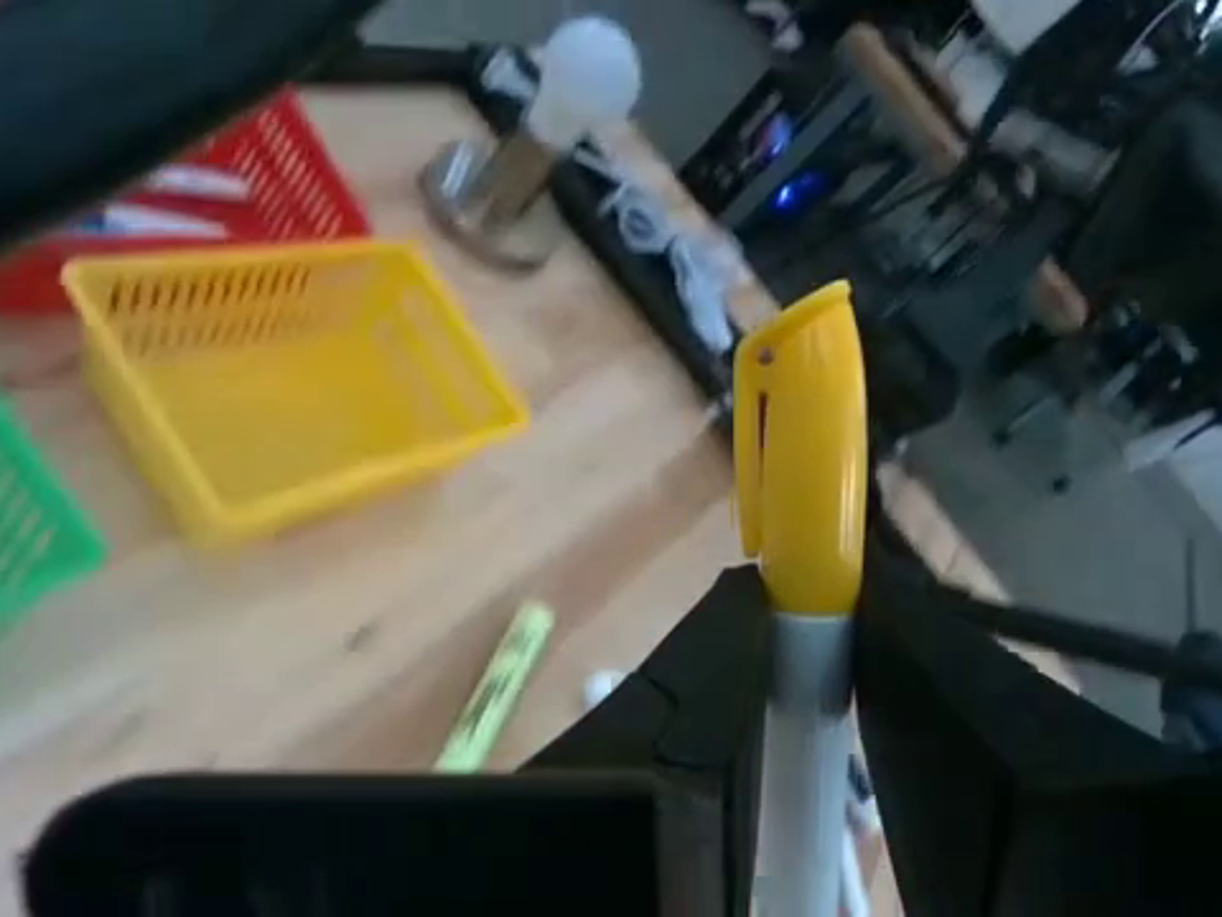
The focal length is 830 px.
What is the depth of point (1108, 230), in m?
0.27
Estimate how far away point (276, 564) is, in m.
0.34
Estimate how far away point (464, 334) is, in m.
0.40
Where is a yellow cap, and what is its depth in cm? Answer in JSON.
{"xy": [798, 360], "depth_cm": 9.4}
